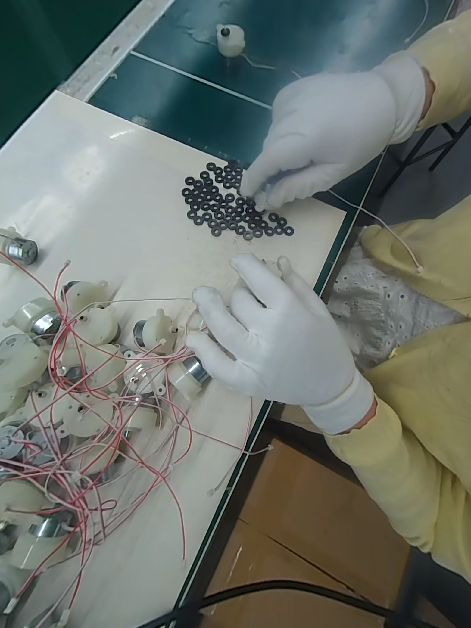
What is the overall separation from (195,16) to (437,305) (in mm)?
477

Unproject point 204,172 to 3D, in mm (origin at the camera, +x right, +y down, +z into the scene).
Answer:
(-35, -159, 263)

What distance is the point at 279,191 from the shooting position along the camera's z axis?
0.709 feet

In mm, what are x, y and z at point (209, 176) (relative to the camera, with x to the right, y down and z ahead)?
(-29, -154, 262)

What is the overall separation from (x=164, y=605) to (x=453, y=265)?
0.347 m

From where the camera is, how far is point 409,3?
0.330 meters

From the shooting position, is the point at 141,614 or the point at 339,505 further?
the point at 339,505

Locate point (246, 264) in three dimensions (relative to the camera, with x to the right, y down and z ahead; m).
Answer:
(0.009, -0.041, 0.194)

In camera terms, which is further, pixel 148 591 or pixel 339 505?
pixel 339 505

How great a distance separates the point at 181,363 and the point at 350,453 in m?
0.176

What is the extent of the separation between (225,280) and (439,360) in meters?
0.197

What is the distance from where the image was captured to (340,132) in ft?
0.603

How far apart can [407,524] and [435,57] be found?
42.3 centimetres

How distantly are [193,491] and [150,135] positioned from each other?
14.60 inches

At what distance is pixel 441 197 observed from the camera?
0.956m

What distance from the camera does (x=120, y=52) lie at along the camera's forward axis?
305 mm

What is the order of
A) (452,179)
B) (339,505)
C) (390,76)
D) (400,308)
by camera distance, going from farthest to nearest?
(452,179)
(339,505)
(400,308)
(390,76)

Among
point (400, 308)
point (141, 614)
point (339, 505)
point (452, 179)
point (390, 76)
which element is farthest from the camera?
point (452, 179)

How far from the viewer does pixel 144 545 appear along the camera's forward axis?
0.187 meters

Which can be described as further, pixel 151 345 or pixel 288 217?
pixel 288 217

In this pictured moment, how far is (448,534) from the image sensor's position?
0.212 m

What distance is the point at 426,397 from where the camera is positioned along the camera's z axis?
202 millimetres

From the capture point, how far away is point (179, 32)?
1.030 feet
